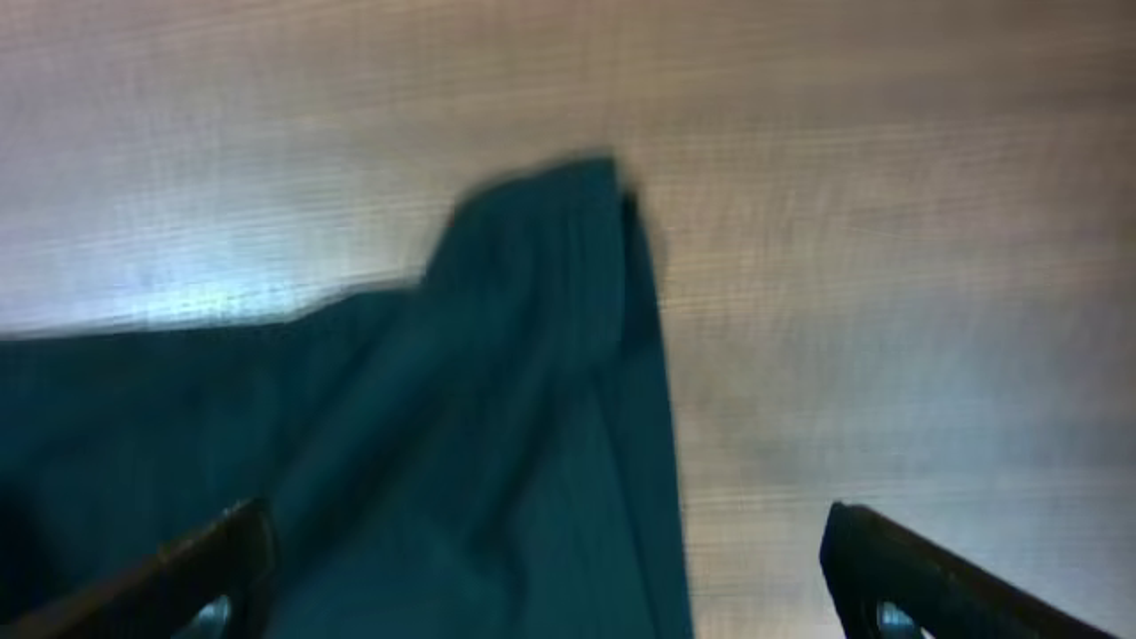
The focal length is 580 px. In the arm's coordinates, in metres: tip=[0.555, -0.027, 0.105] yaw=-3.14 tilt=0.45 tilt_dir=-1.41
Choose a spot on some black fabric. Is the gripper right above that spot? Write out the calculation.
Black fabric: pixel (439, 418)
Going straight down, the gripper lands at: (587, 422)
Gap right in the picture ≈ -0.054 m
Gap up in the picture ≈ 0.000 m
Picture right, in the arm's axes = (cos(yaw), sin(yaw)) = (cos(-3.14), sin(-3.14)) = (-1.000, -0.002)
Picture up, in the arm's axes = (-sin(yaw), cos(yaw)) = (0.002, -1.000)
Move = gap right × picture right + gap up × picture up = -0.054 × (-1.000, -0.002) + 0.000 × (0.002, -1.000) = (0.054, 0.000) m
New position = tip + move = (0.555, -0.027) + (0.054, 0.000) = (0.609, -0.027) m
Length of the move = √(0.054² + 0.000²) = 0.054 m
Lined up (within 0.02 m)? 0.054 ≥ 0.02, so no
